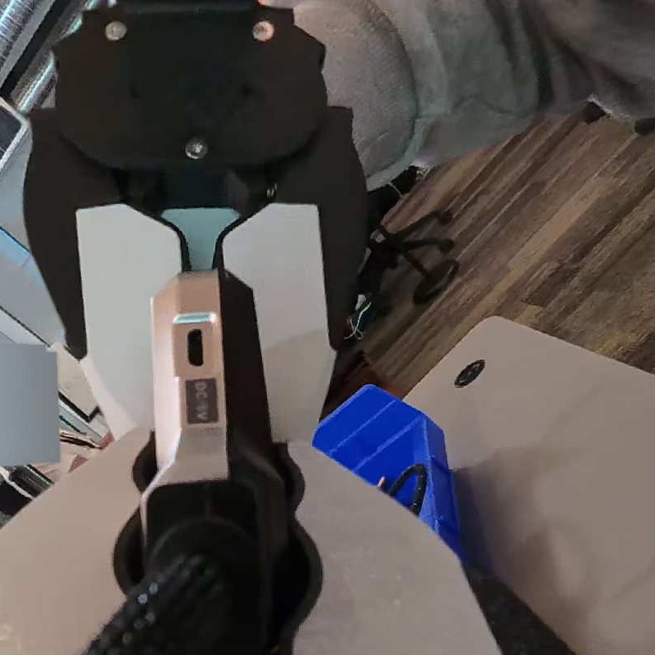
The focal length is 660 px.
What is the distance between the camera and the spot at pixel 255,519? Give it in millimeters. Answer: ~81 mm.
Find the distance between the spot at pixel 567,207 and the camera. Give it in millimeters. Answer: ~2819 mm.
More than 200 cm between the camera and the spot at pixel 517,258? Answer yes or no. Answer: Yes.
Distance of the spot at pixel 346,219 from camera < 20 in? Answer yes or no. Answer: Yes.
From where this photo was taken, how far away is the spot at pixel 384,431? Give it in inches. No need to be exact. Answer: ~23 in.
